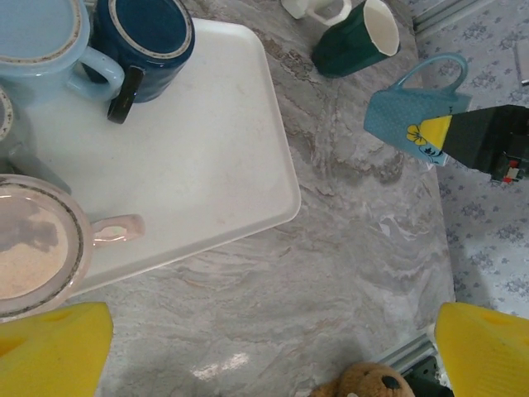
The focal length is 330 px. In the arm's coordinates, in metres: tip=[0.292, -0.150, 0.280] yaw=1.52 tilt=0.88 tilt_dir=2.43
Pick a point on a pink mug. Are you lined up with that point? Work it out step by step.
Pink mug: pixel (25, 248)
Where the gripper would land if it went straight down: (106, 284)
Gap right in the image: about -0.062 m
Gap up in the image: about 0.025 m
Image right, in the arm's axes = (cos(yaw), sin(yaw)) = (cos(1.52), sin(1.52)) = (0.051, 0.999)
Image up, in the arm's axes = (-sin(yaw), cos(yaw)) = (-0.999, 0.051)
Move = gap right * image right + gap up * image up = -0.062 * (0.051, 0.999) + 0.025 * (-0.999, 0.051) = (-0.028, -0.061) m
New position = tip + move = (0.292, -0.150) + (-0.028, -0.061) = (0.264, -0.211) m
Distance to move = sqrt((-0.028)^2 + (-0.061)^2) = 0.067 m
Lined up (within 0.02 m)? 0.067 >= 0.02, so no
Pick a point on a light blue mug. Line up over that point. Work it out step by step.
Light blue mug: pixel (37, 41)
Where the gripper would land if it went straight down: (106, 284)
Gap right in the image: about -0.074 m
Gap up in the image: about 0.168 m
Image right, in the arm's axes = (cos(yaw), sin(yaw)) = (cos(1.52), sin(1.52)) = (0.051, 0.999)
Image up, in the arm's axes = (-sin(yaw), cos(yaw)) = (-0.999, 0.051)
Move = gap right * image right + gap up * image up = -0.074 * (0.051, 0.999) + 0.168 * (-0.999, 0.051) = (-0.172, -0.065) m
New position = tip + move = (0.292, -0.150) + (-0.172, -0.065) = (0.120, -0.215) m
Distance to move = sqrt((-0.172)^2 + (-0.065)^2) = 0.184 m
Lined up before the move (within 0.02 m)? 0.184 >= 0.02, so no
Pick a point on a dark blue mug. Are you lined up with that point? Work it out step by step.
Dark blue mug: pixel (145, 37)
Where the gripper would land if it went straight down: (106, 284)
Gap right in the image: about -0.004 m
Gap up in the image: about 0.204 m
Image right, in the arm's axes = (cos(yaw), sin(yaw)) = (cos(1.52), sin(1.52)) = (0.051, 0.999)
Image up, in the arm's axes = (-sin(yaw), cos(yaw)) = (-0.999, 0.051)
Move = gap right * image right + gap up * image up = -0.004 * (0.051, 0.999) + 0.204 * (-0.999, 0.051) = (-0.204, 0.006) m
New position = tip + move = (0.292, -0.150) + (-0.204, 0.006) = (0.088, -0.144) m
Distance to move = sqrt((-0.204)^2 + 0.006^2) = 0.204 m
Lined up (within 0.02 m)? 0.204 >= 0.02, so no
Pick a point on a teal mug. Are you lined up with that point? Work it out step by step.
Teal mug: pixel (409, 103)
Where the gripper would land if it went straight down: (106, 284)
Gap right in the image: about 0.266 m
Gap up in the image: about 0.196 m
Image right, in the arm's axes = (cos(yaw), sin(yaw)) = (cos(1.52), sin(1.52)) = (0.051, 0.999)
Image up, in the arm's axes = (-sin(yaw), cos(yaw)) = (-0.999, 0.051)
Move = gap right * image right + gap up * image up = 0.266 * (0.051, 0.999) + 0.196 * (-0.999, 0.051) = (-0.182, 0.276) m
New position = tip + move = (0.292, -0.150) + (-0.182, 0.276) = (0.110, 0.126) m
Distance to move = sqrt((-0.182)^2 + 0.276^2) = 0.331 m
Lined up (within 0.02 m)? 0.331 >= 0.02, so no
